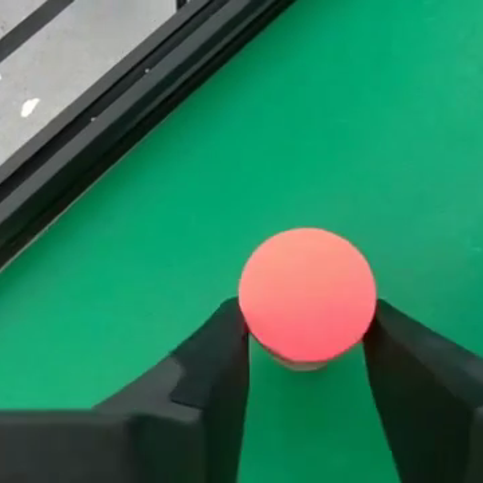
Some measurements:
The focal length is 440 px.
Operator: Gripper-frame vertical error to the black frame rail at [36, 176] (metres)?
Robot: 0.025 metres up
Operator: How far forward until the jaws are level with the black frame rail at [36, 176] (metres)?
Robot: 0.059 metres
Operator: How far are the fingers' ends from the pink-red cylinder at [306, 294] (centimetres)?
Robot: 2.0 centimetres
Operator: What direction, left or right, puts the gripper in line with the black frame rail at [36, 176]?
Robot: left
